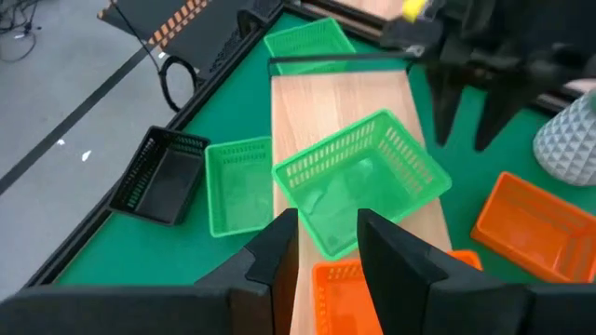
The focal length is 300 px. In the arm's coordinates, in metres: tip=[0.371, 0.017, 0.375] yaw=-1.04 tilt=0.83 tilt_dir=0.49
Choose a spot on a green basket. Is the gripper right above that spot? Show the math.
Green basket: pixel (362, 181)
Where the gripper would land: (302, 289)
Gap right in the picture ≈ 0.074 m
Gap up in the picture ≈ 0.121 m
Picture right, in the arm's axes = (cos(yaw), sin(yaw)) = (cos(-1.04), sin(-1.04)) = (0.506, -0.862)
Picture up, in the arm's axes = (-sin(yaw), cos(yaw)) = (0.862, 0.506)
Move = gap right × picture right + gap up × picture up = 0.074 × (0.506, -0.862) + 0.121 × (0.862, 0.506) = (0.142, -0.003) m
New position = tip + move = (0.371, 0.017) + (0.142, -0.003) = (0.513, 0.014) m
Distance to move = √(0.142² + (-0.003)²) = 0.142 m
Lined up (within 0.02 m)? 0.142 ≥ 0.02, so no
